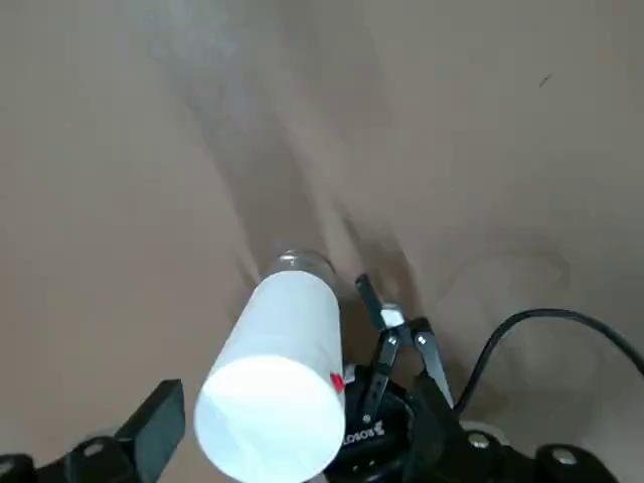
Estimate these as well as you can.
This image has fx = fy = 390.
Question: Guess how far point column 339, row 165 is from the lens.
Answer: About 301 millimeters.

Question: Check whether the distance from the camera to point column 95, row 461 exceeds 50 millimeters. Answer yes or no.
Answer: yes

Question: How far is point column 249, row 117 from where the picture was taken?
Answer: I'd say 294 millimeters.

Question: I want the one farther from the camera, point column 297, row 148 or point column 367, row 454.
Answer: Point column 297, row 148 lies farther out.

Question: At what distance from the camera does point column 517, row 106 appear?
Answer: Its depth is about 289 millimeters.

